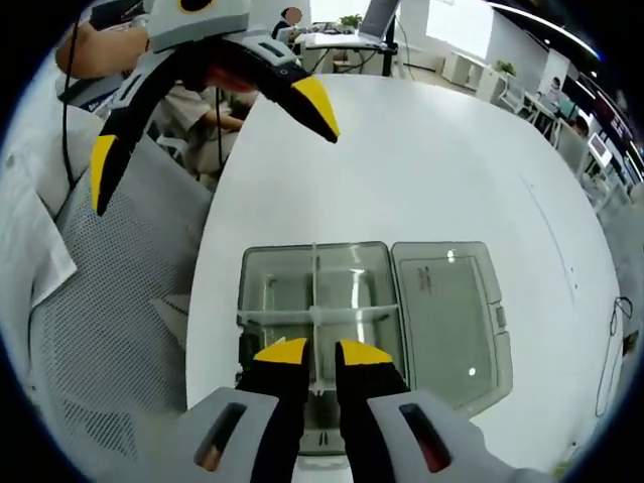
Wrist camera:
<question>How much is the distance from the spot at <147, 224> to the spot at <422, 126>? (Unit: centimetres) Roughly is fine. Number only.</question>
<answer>47</answer>
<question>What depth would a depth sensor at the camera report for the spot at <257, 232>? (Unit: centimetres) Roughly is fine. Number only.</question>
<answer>23</answer>
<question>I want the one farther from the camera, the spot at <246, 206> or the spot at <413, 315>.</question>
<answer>spot at <246, 206></answer>
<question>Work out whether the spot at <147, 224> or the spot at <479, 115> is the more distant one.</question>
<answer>spot at <479, 115></answer>
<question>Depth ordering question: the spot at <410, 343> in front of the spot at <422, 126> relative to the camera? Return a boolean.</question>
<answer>true</answer>
